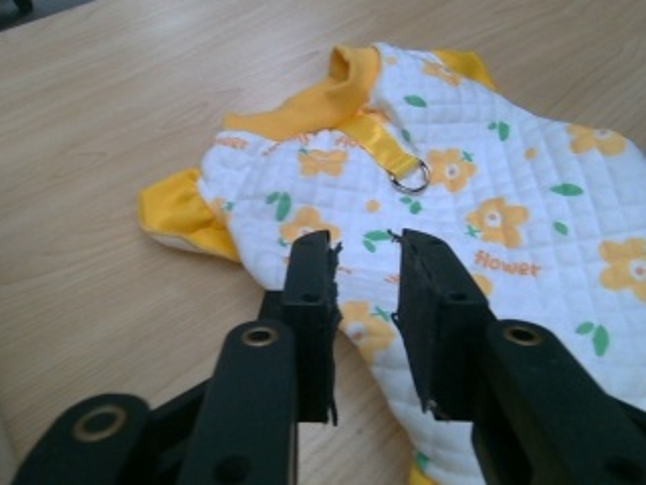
Of the two, the dress at (519, 190) and the spot at (431, 310), which is closest to the camera? The spot at (431, 310).
The spot at (21, 403) is how far from the dress at (519, 190)? 25.4 centimeters.
For the spot at (174, 334) and the spot at (265, 87), whose distance to the camera is larger? The spot at (265, 87).
Would you say the spot at (378, 225) or the spot at (305, 35) is farther from the camera? The spot at (305, 35).
Camera-to-spot at (89, 350) range? 19.4 centimeters.
Is the spot at (21, 403) less than 8.3 centimeters from the camera? Write 1 for yes and 0 for no. 0
I'd like to know the distance between the spot at (305, 35) and the spot at (378, 225). 20.3 centimeters.
